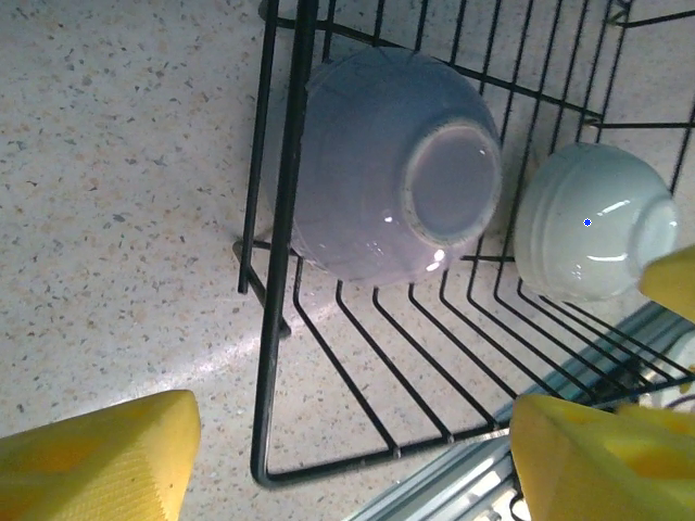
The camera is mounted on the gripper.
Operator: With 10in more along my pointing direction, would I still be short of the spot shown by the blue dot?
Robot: no
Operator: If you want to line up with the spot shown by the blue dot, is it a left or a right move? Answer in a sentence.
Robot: It's right for the spot shown by the blue dot.
